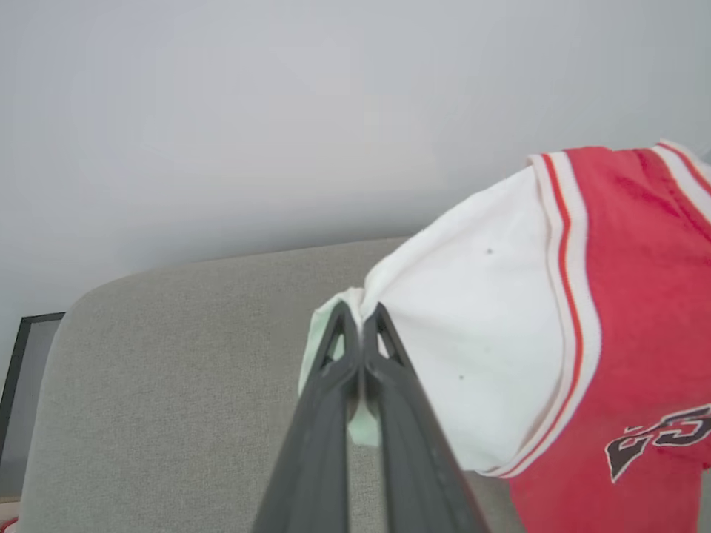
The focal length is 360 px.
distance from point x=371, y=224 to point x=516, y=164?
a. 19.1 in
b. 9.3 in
b. 9.3 in

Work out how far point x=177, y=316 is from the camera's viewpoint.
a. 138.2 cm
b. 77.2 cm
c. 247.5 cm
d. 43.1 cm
d. 43.1 cm

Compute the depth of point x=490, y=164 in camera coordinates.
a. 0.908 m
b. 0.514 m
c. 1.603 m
b. 0.514 m

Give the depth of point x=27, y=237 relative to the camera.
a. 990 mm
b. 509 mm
b. 509 mm

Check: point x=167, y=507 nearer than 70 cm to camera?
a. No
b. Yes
b. Yes

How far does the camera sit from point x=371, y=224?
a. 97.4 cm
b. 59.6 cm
b. 59.6 cm

